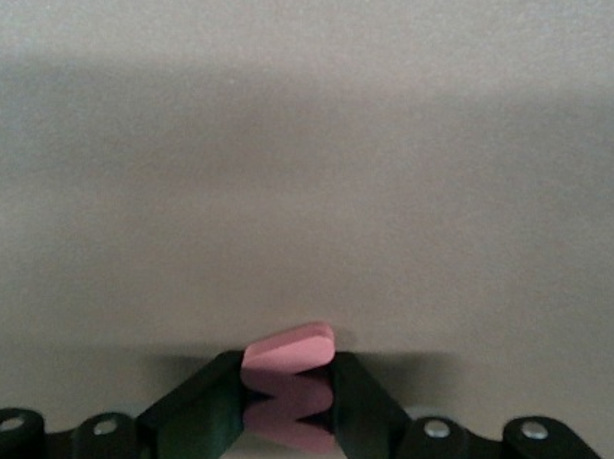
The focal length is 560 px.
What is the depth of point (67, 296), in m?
0.14
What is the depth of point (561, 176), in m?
0.14
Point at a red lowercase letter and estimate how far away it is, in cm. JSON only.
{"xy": [286, 386], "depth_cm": 14.1}
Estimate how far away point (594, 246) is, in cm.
14.1
